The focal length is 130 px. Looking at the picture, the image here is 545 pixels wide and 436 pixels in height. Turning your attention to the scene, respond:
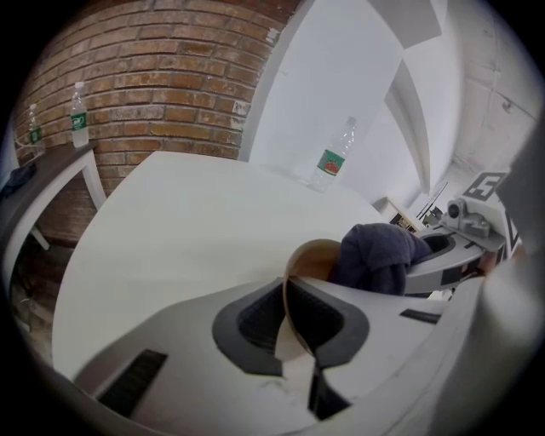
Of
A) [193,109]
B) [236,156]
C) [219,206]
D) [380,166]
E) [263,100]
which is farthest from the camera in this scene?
[380,166]

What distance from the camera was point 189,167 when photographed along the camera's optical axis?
228 mm

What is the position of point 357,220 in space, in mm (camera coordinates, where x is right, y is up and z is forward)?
(222, -15, 330)

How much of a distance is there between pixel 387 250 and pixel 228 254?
0.156m

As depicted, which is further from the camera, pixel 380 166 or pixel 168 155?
pixel 380 166

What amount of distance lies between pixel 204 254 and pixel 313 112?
42.1 centimetres

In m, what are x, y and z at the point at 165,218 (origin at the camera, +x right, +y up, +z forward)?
(-0.140, -0.003, 0.128)

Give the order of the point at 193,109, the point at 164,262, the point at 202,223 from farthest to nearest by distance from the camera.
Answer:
the point at 193,109 > the point at 202,223 > the point at 164,262

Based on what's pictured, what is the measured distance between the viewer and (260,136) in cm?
31.1

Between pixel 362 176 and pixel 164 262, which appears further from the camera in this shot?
pixel 362 176

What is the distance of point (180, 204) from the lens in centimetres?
15.3

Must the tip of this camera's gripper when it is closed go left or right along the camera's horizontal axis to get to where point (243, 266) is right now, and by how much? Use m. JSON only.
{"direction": "left", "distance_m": 0.046}

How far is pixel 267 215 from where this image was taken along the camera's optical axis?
208mm

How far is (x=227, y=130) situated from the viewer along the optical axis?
408 millimetres

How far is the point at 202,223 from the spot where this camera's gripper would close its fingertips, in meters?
0.120

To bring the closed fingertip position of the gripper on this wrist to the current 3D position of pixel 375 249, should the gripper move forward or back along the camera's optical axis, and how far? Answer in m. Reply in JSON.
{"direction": "back", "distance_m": 0.024}

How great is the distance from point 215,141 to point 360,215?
580 millimetres

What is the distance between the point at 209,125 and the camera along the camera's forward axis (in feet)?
1.215

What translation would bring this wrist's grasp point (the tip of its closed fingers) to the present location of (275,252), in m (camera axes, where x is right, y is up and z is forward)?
(-0.012, 0.006, 0.050)

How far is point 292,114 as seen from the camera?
0.957 feet

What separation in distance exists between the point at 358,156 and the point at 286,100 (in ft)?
2.231

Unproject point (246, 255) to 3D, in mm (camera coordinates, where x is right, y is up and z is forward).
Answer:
(-37, -46, 141)

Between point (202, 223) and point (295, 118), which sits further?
point (295, 118)

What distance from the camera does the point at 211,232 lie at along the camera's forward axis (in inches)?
5.70

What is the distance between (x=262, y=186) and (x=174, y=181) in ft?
0.563

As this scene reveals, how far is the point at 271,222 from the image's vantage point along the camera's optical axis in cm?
20.0

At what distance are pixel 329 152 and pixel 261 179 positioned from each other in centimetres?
19.5
